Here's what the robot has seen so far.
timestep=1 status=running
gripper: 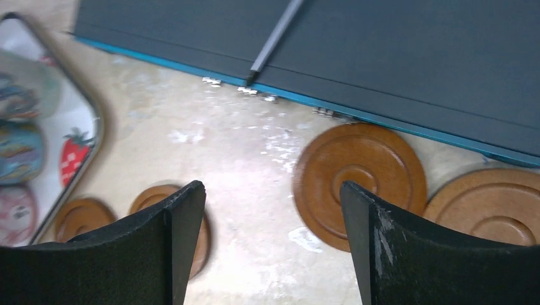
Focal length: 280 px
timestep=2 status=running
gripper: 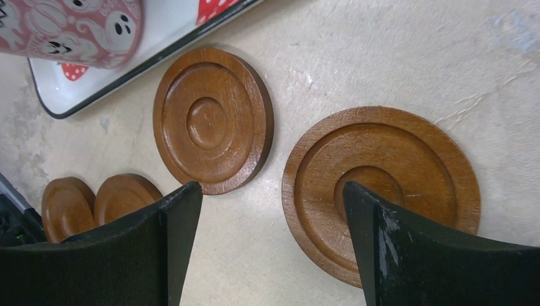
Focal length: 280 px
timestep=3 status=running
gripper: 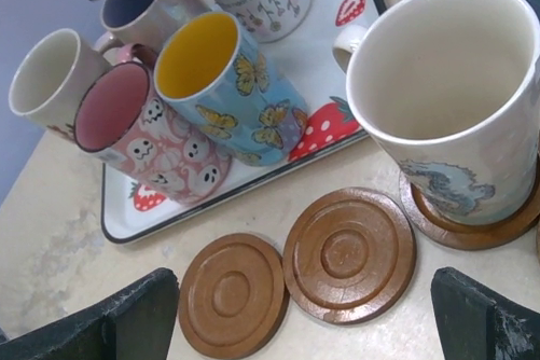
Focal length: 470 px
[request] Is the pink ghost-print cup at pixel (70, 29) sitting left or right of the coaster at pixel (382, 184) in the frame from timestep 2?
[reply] left
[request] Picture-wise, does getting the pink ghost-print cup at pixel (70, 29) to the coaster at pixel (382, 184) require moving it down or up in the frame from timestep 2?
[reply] down
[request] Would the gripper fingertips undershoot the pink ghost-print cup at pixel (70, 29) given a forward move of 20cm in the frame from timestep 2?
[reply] nope
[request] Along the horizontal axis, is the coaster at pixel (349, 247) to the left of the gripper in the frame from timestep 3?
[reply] nope
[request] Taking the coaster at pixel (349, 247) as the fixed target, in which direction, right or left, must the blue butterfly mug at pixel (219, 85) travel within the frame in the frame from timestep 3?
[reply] right
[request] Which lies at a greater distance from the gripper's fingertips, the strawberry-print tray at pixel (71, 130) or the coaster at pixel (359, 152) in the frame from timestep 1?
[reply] the strawberry-print tray
